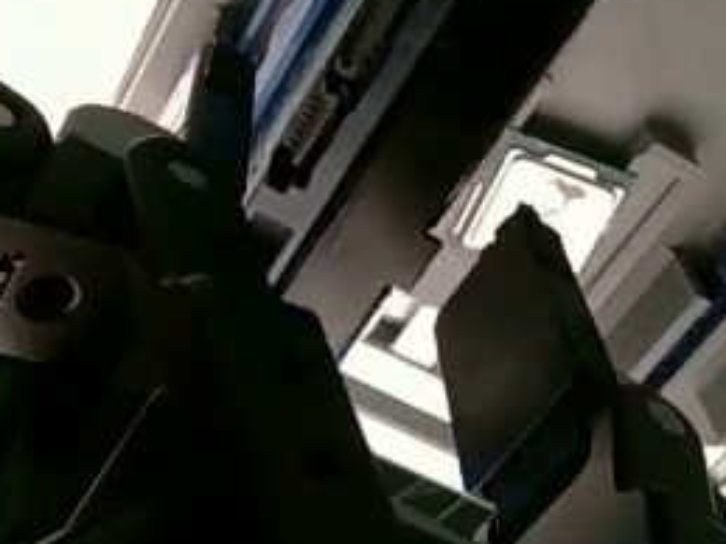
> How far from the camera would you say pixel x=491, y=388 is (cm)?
13.9 cm
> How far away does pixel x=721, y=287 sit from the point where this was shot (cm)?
29.8 cm
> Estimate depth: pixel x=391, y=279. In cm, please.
14.4 cm
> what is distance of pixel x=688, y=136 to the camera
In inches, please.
11.6 in
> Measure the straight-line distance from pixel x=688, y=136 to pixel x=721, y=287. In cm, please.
4.1 cm
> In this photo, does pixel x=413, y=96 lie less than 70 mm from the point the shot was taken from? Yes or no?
no
